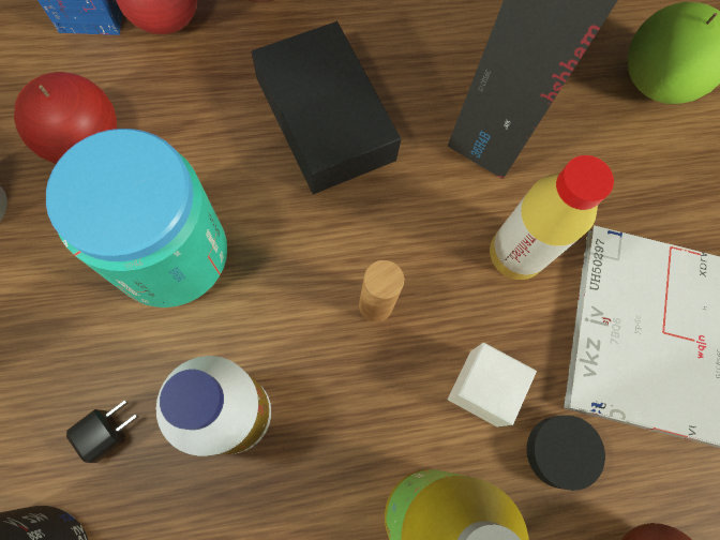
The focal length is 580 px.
What's the camera depth reading for point (355, 395) (cm)?
Answer:
Point (355, 395) has a depth from the camera of 43.0 centimeters.
Give an estimate of the distance between the bottle at (551, 218) and point (141, 410). I need it in cm.
Answer:
Going straight from the bottle at (551, 218) to point (141, 410) covers 31.5 centimeters.
I'd like the distance from the camera to the plug at (98, 434). I need it in cm.
Answer:
Looking through the camera, the plug at (98, 434) is about 39.2 centimeters away.
Distance of the bottle at (551, 218) from the lens (cm)?
Answer:
In this image, the depth of the bottle at (551, 218) is roughly 36.4 centimeters.
